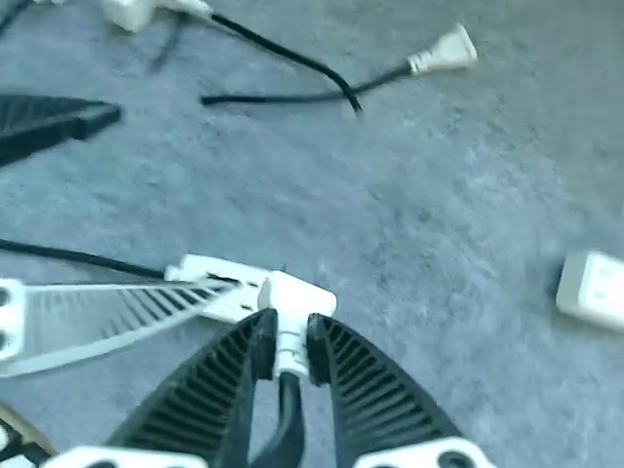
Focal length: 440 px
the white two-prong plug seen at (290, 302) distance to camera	13.7 centimeters.
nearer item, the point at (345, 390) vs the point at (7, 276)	The point at (345, 390).
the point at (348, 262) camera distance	24.3 centimeters.
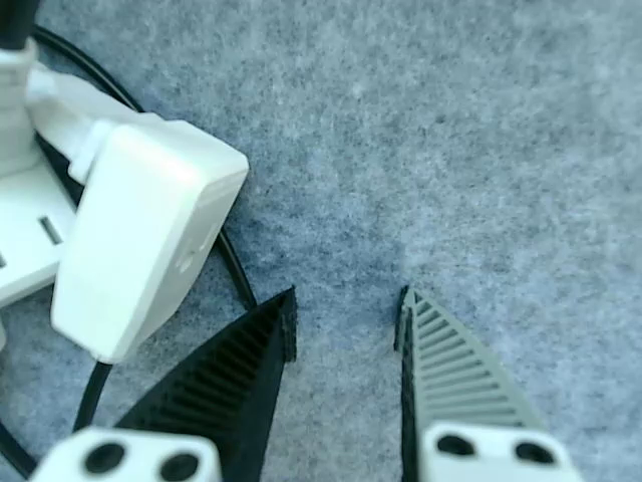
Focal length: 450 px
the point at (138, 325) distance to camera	10.2 centimeters.
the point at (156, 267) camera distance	9.6 centimeters.
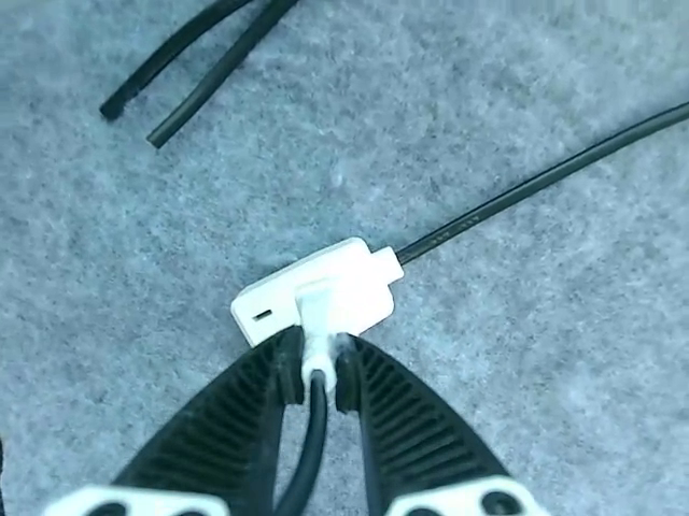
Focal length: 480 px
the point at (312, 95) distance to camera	16.0 centimeters.
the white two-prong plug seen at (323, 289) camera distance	15.1 centimeters.
